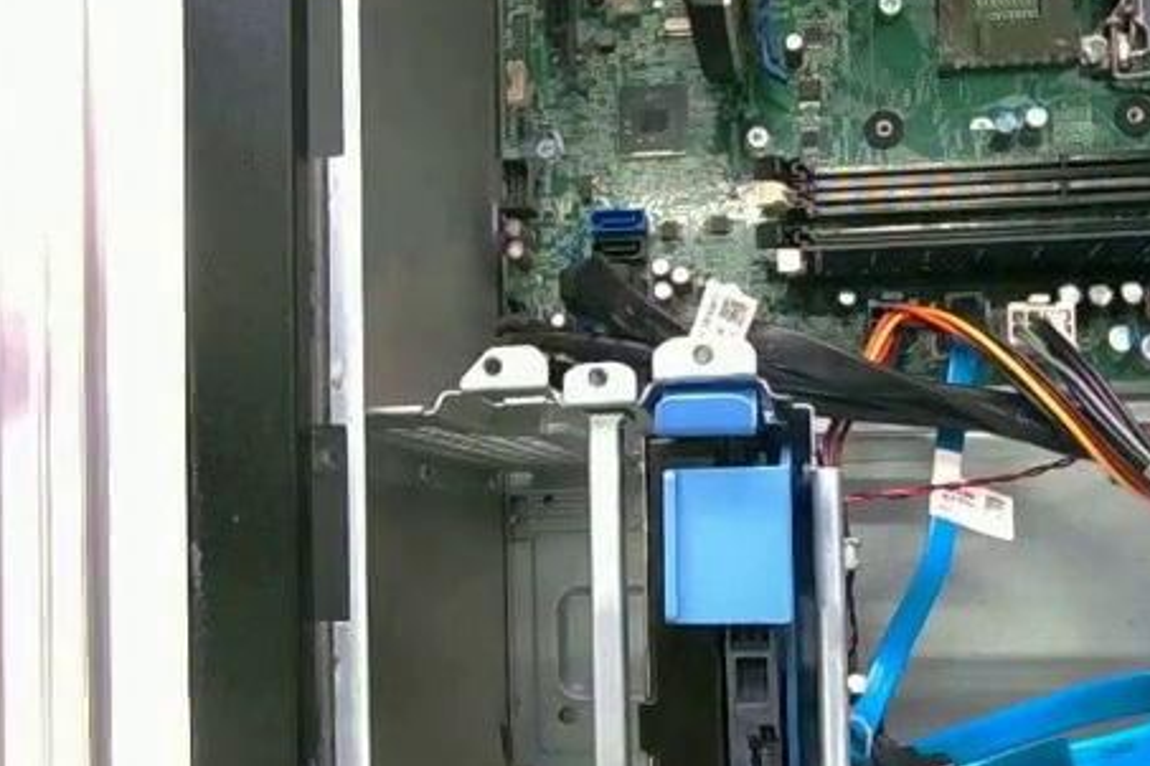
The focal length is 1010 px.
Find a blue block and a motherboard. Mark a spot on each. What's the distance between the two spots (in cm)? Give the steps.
Blue block: pixel (729, 518), depth ≈ 16.8 cm
Motherboard: pixel (841, 102), depth ≈ 30.9 cm
Offset across the image ≈ 13.1 cm
Depth offset = 30.9 - 16.8 = 14.1 cm
Total distance = sqrt(offset across the image^2 + depth offset^2) = sqrt(13.1^2 + 14.1^2) = 19.2 cm
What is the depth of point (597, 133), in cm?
31.5
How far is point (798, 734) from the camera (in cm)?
17.8
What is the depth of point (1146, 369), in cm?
30.0
